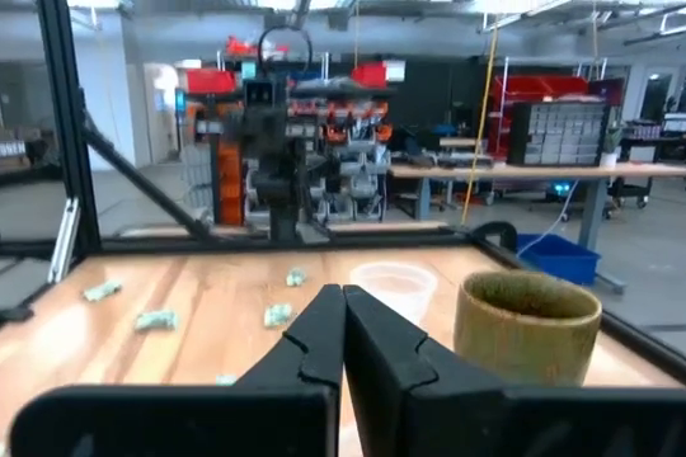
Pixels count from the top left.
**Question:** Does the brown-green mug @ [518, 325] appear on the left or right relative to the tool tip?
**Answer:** right

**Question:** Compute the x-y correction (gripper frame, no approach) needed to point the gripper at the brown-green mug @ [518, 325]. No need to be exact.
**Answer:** right 14 cm and down 11 cm

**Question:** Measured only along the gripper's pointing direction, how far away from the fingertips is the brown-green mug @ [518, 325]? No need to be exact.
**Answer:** approximately 15 cm

